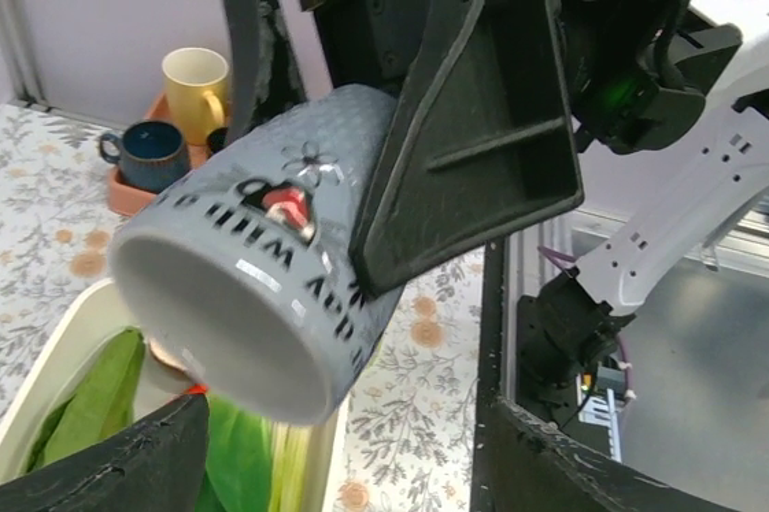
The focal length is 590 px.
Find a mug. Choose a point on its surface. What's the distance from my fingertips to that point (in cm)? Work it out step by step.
Where the fingertips would meet: pixel (342, 409), depth ≈ 14.9 cm
Mug: pixel (233, 274), depth ≈ 12.0 cm
Forward = object depth − fingertip depth = 12.0 − 14.9 = -2.9 cm
Right of the fingertips ≈ -2.2 cm
Down from the fingertips ≈ -3.1 cm
Total distance = √(forward² + right² + down²) = √((-2.9)² + (-2.2)² + (-3.1)²) = 4.8 cm
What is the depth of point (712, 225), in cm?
48.4
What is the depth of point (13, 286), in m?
0.651
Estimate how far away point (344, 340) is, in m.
0.131
